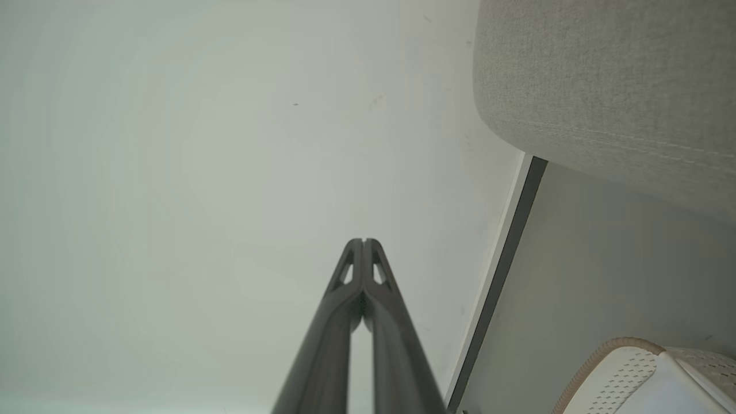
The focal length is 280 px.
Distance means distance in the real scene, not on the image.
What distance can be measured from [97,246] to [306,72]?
672 millimetres

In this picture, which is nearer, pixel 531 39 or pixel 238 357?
pixel 531 39

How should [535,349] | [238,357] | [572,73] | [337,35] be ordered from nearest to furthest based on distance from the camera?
1. [572,73]
2. [337,35]
3. [535,349]
4. [238,357]

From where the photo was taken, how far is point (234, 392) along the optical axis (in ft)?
2.97

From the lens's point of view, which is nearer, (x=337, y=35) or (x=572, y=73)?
(x=572, y=73)

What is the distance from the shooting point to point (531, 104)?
0.812 feet

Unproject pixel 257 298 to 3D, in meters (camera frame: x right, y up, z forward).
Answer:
(-0.301, -0.192, 0.763)

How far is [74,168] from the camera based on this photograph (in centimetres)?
59.3

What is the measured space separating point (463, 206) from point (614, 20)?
0.55 metres

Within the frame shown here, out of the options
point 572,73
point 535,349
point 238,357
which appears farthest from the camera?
point 238,357

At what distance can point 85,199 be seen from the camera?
2.047 ft

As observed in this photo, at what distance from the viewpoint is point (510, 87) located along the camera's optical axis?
0.27 m

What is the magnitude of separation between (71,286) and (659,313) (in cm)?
129.2

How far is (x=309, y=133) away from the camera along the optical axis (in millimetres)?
602

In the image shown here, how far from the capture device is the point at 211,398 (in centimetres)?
91.3

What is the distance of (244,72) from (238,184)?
0.23 m

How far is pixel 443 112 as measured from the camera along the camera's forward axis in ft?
1.97

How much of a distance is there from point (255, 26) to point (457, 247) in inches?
26.03

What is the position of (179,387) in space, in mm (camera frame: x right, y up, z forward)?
(-612, -520, 883)

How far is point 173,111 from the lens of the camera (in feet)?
1.86

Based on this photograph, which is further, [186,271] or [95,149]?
[186,271]

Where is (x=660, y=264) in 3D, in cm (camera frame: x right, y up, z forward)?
(45.9, -5.6, 41.2)

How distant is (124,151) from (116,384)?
0.79 meters
